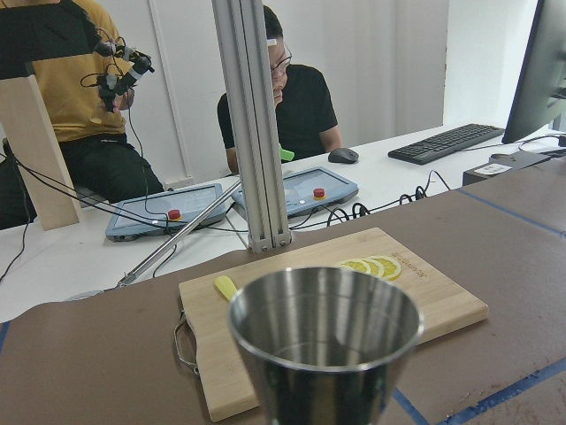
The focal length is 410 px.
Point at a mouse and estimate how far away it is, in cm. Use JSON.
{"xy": [342, 155], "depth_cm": 135.2}
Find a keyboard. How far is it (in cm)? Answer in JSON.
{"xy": [421, 152], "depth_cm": 131.1}
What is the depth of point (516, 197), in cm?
75.5
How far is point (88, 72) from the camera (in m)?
1.434
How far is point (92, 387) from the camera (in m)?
0.449
